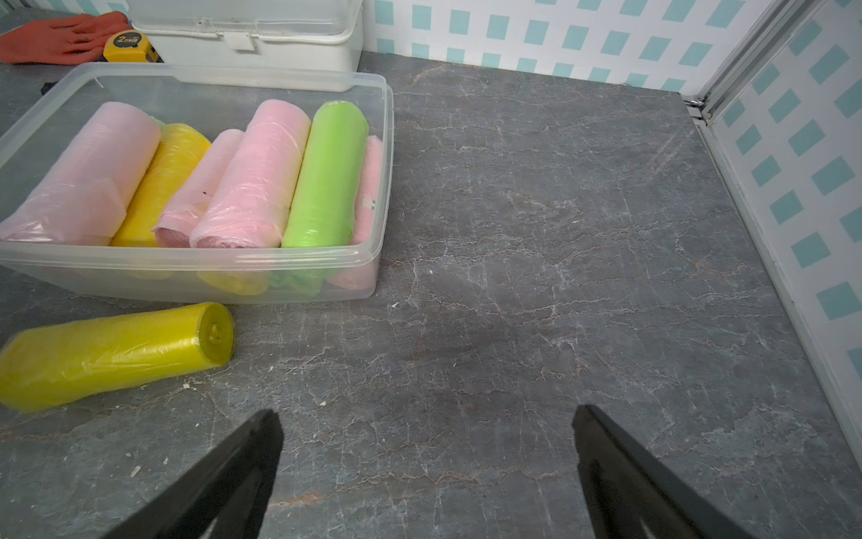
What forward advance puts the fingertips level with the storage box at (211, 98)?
29.2 centimetres

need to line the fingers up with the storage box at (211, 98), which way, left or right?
left

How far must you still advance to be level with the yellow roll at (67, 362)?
9.0 centimetres

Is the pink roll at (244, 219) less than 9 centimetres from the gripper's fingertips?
no

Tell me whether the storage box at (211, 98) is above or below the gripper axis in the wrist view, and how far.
up 8.9 centimetres

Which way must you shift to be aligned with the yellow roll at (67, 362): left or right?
left

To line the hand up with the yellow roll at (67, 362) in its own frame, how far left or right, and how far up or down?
left 24.5 centimetres / down 6.2 centimetres

